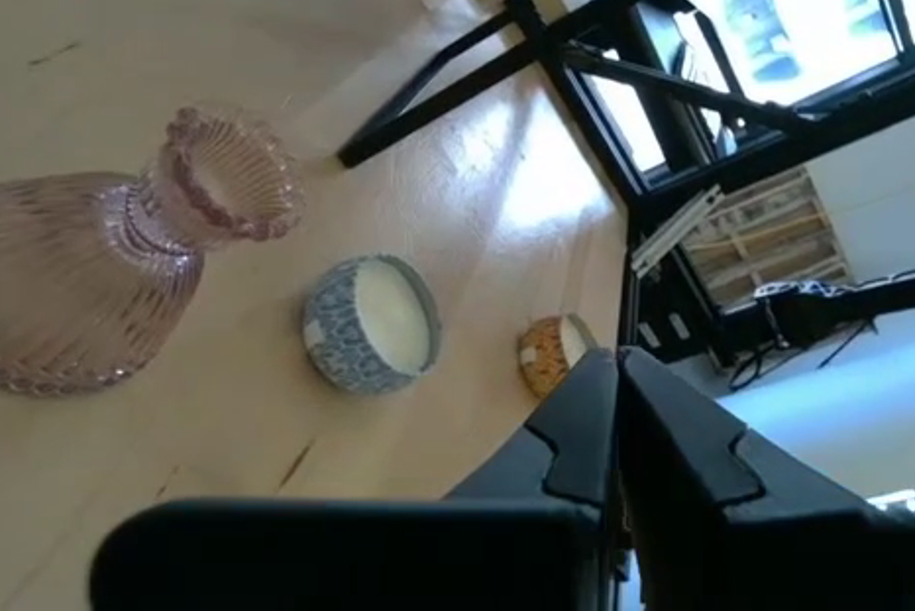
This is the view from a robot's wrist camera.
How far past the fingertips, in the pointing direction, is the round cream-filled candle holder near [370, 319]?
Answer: 0.147 m
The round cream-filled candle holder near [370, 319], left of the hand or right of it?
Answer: left
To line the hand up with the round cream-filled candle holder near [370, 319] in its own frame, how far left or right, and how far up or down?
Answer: 0.087 m left; 0.058 m down
